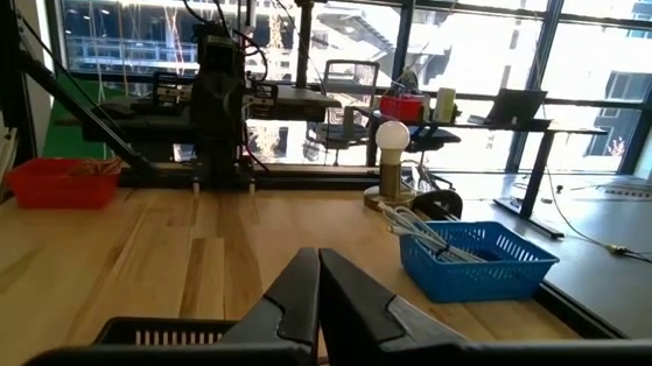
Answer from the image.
Q: Should the arm shift up or down, in the image from its camera, to be aimed at the black basket located at <134, 331>?
A: Down
Q: Relative to where the hand is now, is the black basket located at <134, 331> left or right?
A: Left
Q: How far must I push the gripper forward so the fingertips line up with the black basket located at <134, 331>? A rough figure will do.
A: ~14 cm
Q: What is the full left/right, up/down, forward/back move of the jaws toward the blue basket located at <500, 279>? A rough figure will do.
A: Right 23 cm / down 18 cm / forward 27 cm
